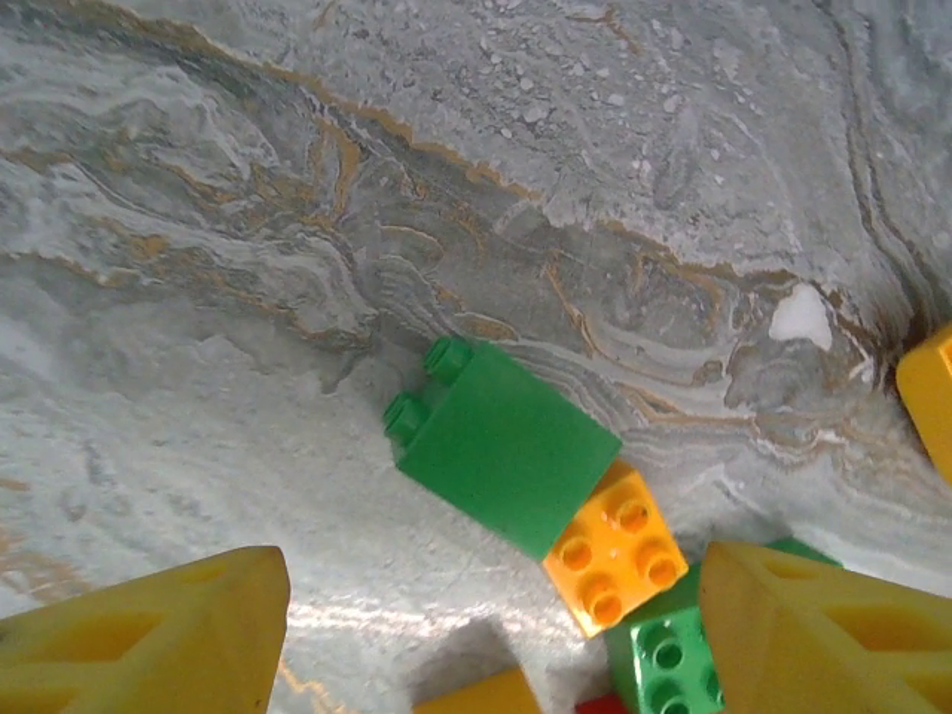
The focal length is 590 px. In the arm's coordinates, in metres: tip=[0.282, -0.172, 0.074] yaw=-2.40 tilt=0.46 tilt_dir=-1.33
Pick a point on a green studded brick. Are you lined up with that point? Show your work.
Green studded brick: at (670, 662)
Where the gripper would land: (460, 524)
Error right in the image ≈ 0.056 m
Error up in the image ≈ -0.044 m
Image right, in the arm's axes = (cos(yaw), sin(yaw)) = (cos(-2.40), sin(-2.40)) = (-0.737, -0.675)
Image up, in the arm's axes = (-sin(yaw), cos(yaw)) = (0.675, -0.737)
Move = error right × image right + error up × image up = 0.056 × (-0.737, -0.675) + (-0.044) × (0.675, -0.737) = (-0.071, -0.005) m
New position = tip + move = (0.282, -0.172) + (-0.071, -0.005) = (0.211, -0.177) m
Distance to move = √((-0.071)² + (-0.005)²) = 0.071 m
Lined up (within 0.02 m)? 0.071 ≥ 0.02, so no
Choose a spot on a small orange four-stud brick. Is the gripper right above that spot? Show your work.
Small orange four-stud brick: at (615, 558)
Where the gripper would land: (460, 524)
Error right in the image ≈ 0.041 m
Error up in the image ≈ -0.016 m
Image right, in the arm's axes = (cos(yaw), sin(yaw)) = (cos(-2.40), sin(-2.40)) = (-0.737, -0.675)
Image up, in the arm's axes = (-sin(yaw), cos(yaw)) = (0.675, -0.737)
Move = error right × image right + error up × image up = 0.041 × (-0.737, -0.675) + (-0.016) × (0.675, -0.737) = (-0.041, -0.016) m
New position = tip + move = (0.282, -0.172) + (-0.041, -0.016) = (0.241, -0.188) m
Distance to move = √((-0.041)² + (-0.016)²) = 0.044 m
Lined up (within 0.02 m)? 0.044 ≥ 0.02, so no
